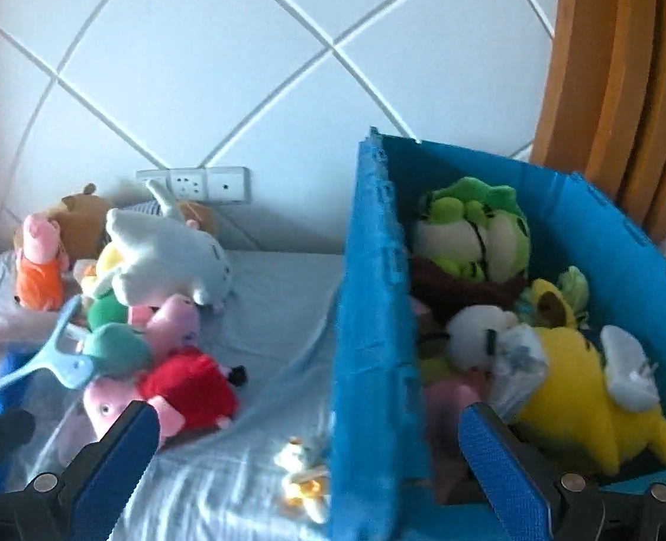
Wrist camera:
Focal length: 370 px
depth reading for pixel column 151, row 199	73.6 cm
foreground pick, pixel column 455, row 41 vs the small yellow-white toy	the small yellow-white toy
blue crate position in the image	column 370, row 342
lens-to-yellow plush seen at column 588, row 395 distance	25.2 cm
green frog plush position in the image	column 474, row 230
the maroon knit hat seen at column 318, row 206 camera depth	not in this picture
